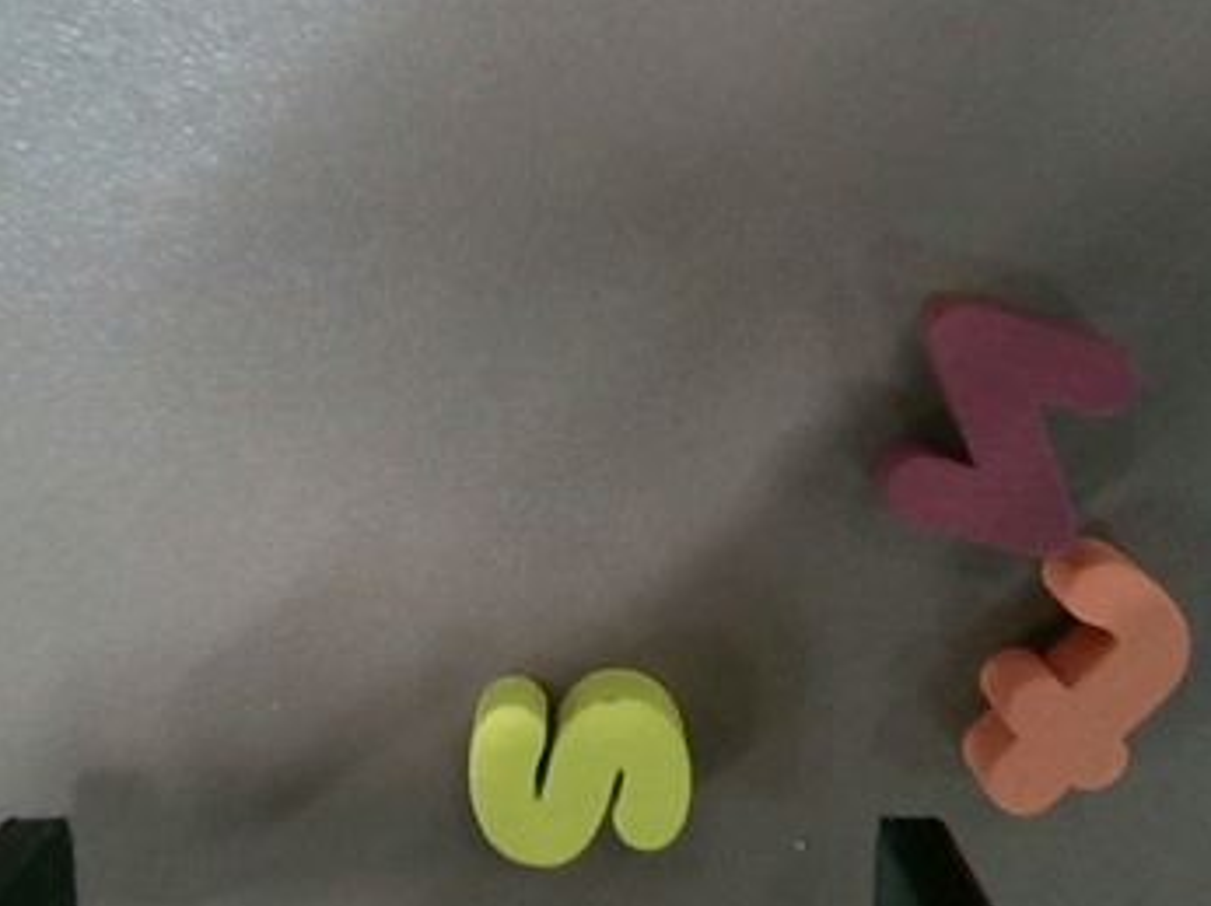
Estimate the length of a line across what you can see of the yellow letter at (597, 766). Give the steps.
Actual span ~ 2.4 cm
Endpoints: (469, 775), (689, 760)
Span in pixels = sqrt((689 - 469)**2 + (775 - 760)**2) = 221 px
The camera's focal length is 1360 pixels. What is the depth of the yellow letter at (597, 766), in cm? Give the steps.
Distance from the camera = focal length * actual span / span in pixels = 1360 * 2.4 / 221 = 14.8 cm
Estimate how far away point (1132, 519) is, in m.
0.152
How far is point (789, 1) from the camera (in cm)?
14.0
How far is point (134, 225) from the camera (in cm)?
14.3
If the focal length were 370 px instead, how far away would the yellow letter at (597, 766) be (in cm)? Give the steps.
Distance from the camera = focal length * actual span / span in pixels = 370 * 2.4 / 221 = 4.0 cm
